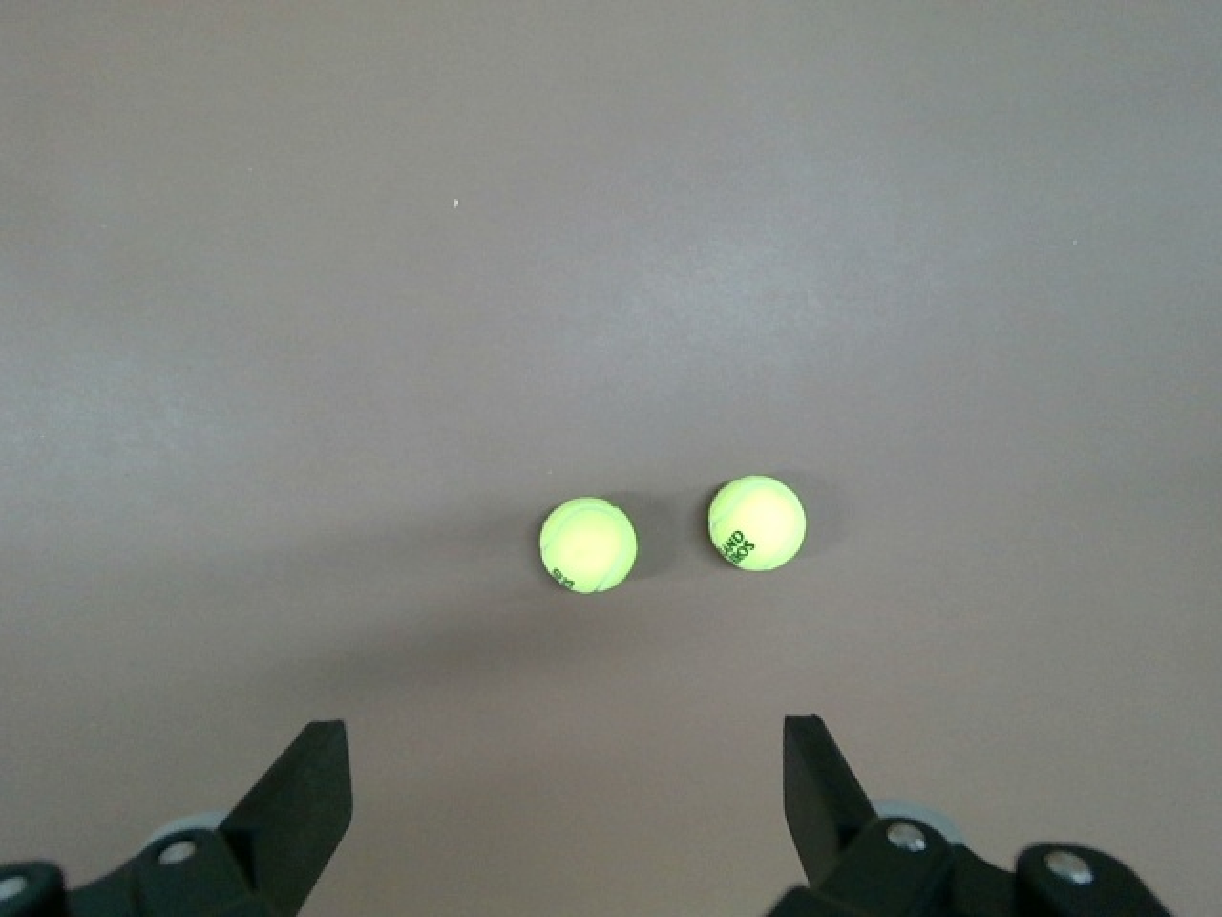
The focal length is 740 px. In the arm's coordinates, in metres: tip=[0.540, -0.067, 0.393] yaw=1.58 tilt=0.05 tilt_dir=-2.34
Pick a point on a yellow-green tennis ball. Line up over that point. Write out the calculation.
Yellow-green tennis ball: at (587, 539)
Spot straight below the gripper: (613, 505)
Offset right in the picture ≈ -0.018 m
Offset up in the picture ≈ -0.020 m
Picture right, in the arm's axes = (cos(yaw), sin(yaw)) = (cos(1.58), sin(1.58)) = (-0.009, 1.000)
Picture up, in the arm's axes = (-sin(yaw), cos(yaw)) = (-1.000, -0.009)
Move = offset right × picture right + offset up × picture up = -0.018 × (-0.009, 1.000) + (-0.020) × (-1.000, -0.009) = (0.020, -0.018) m
Target = tip + move = (0.540, -0.067) + (0.020, -0.018) = (0.560, -0.085) m
Distance to move = √(0.020² + (-0.018)²) = 0.027 m
Already lined up (within 0.02 m)? 0.027 ≥ 0.02, so no
